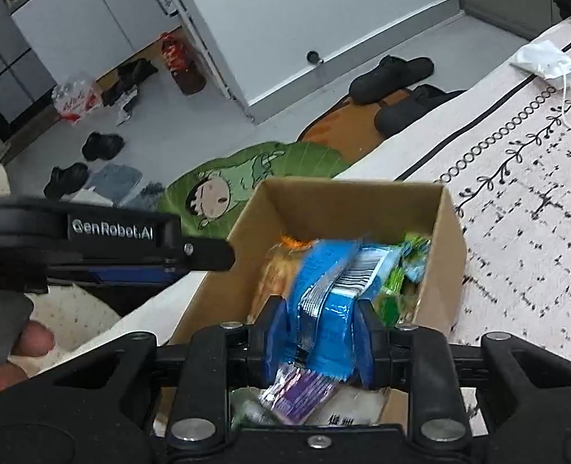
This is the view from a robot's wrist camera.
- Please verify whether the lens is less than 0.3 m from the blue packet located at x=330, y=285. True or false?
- true
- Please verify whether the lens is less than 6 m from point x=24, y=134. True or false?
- true
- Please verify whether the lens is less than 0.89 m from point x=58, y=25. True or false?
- false
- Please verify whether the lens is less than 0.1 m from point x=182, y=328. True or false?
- false
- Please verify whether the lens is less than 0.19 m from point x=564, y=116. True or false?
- false
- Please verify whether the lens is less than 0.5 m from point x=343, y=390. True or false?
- true
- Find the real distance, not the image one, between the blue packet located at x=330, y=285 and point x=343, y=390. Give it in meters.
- ~0.16 m
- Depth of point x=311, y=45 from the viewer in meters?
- ~1.32 m
